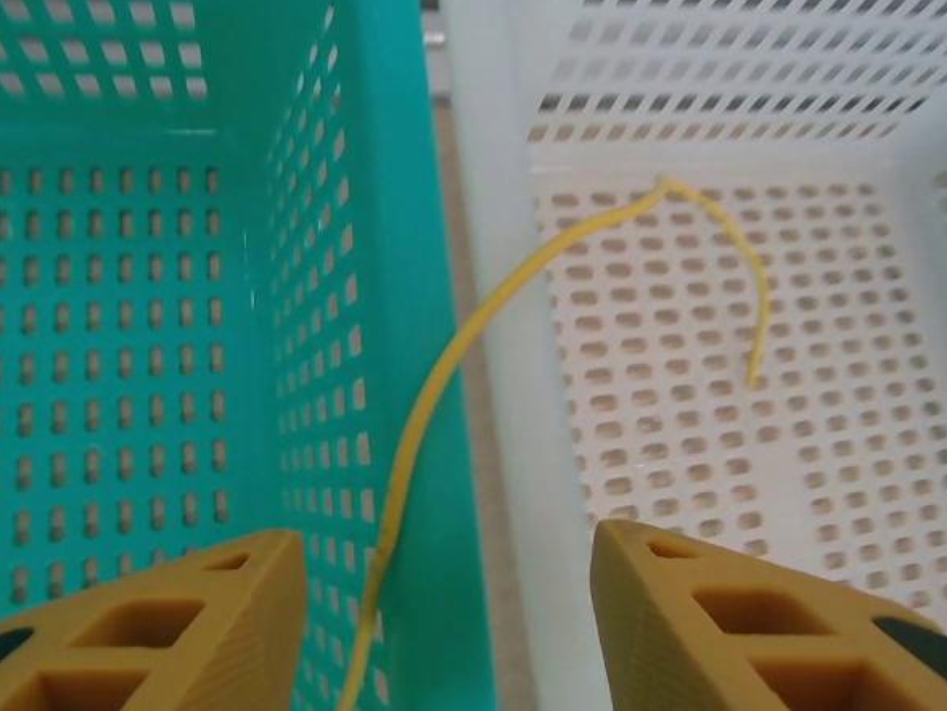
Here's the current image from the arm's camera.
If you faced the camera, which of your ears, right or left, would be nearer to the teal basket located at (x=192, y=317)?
right
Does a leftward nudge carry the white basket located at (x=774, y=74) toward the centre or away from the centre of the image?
toward the centre
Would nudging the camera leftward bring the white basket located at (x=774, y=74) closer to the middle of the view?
no
